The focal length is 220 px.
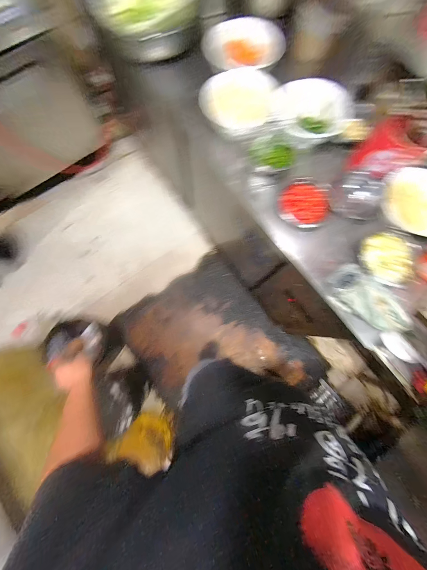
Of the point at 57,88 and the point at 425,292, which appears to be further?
the point at 57,88

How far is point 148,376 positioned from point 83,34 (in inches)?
73.81

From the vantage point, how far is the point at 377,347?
1.054 metres

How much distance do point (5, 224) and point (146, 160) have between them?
1.037m

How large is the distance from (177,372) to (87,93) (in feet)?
6.064

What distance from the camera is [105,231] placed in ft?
5.140

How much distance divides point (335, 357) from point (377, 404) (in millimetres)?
362

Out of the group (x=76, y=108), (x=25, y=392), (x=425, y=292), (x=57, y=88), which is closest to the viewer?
(x=425, y=292)

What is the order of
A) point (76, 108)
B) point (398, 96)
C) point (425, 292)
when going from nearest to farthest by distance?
1. point (398, 96)
2. point (425, 292)
3. point (76, 108)

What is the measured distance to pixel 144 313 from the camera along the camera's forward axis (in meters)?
1.475

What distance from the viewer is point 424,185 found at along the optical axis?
665mm

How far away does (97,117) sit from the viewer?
1.502 m

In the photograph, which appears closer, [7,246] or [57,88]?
[57,88]

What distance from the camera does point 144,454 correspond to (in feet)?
3.951

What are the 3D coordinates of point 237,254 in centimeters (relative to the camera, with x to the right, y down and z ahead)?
(15.2, -19.3, 139.9)

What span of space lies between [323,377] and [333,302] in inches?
38.00

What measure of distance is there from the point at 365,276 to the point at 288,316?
837mm

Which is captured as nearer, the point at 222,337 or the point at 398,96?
the point at 398,96

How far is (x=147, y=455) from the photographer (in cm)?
121.0

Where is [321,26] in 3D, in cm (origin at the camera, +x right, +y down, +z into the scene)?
(37.9, -90.5, 77.2)

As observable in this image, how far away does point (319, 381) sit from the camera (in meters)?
1.389

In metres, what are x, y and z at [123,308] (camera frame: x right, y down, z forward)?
(-0.584, 0.150, 1.428)

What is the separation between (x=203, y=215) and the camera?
4.608 ft
